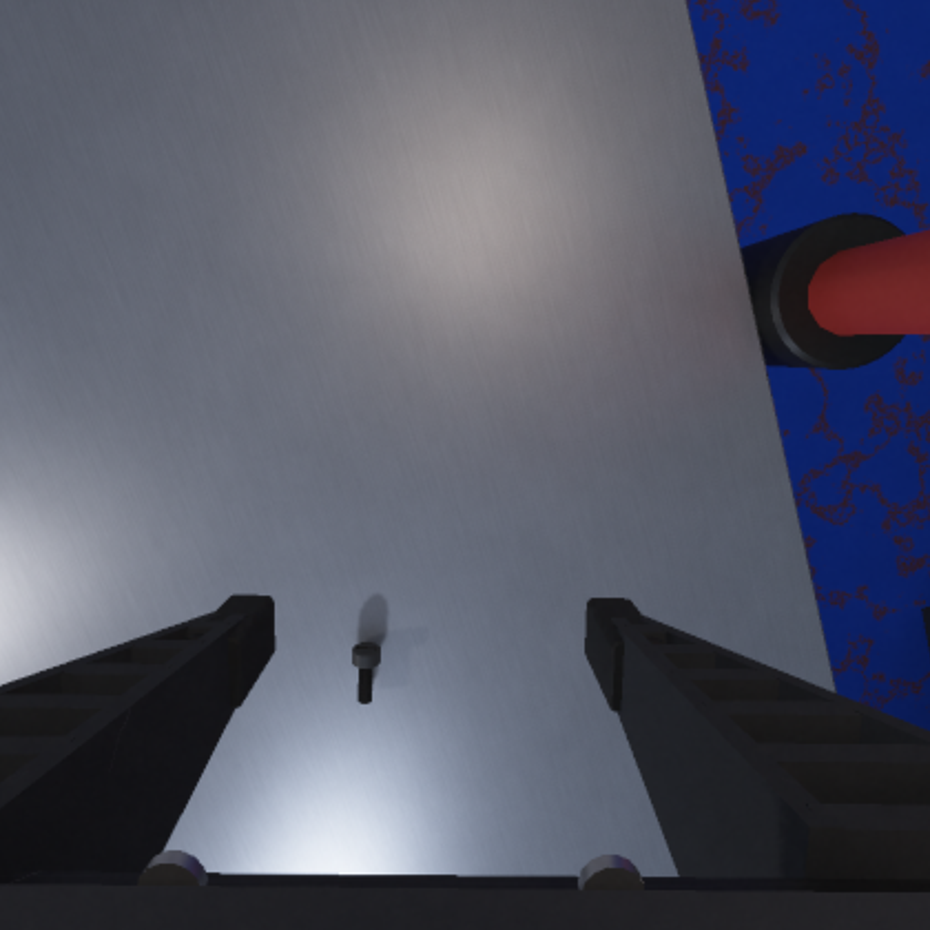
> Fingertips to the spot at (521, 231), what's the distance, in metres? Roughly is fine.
0.29
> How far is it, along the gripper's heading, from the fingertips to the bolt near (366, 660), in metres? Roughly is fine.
0.24
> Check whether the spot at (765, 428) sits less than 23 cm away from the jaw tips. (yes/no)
no
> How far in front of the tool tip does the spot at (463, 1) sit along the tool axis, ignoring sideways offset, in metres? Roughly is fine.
0.25
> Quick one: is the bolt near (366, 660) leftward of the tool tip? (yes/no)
yes
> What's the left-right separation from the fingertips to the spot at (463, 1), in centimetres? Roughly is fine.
1 to the right
